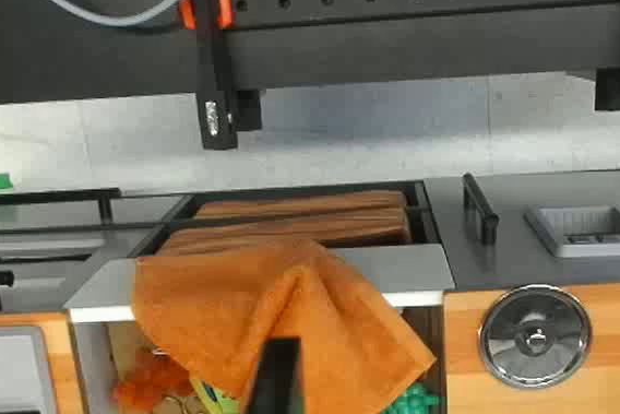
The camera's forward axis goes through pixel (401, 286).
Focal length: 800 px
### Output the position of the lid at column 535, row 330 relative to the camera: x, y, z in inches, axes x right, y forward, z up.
(4.8, 28.6, -1.6)

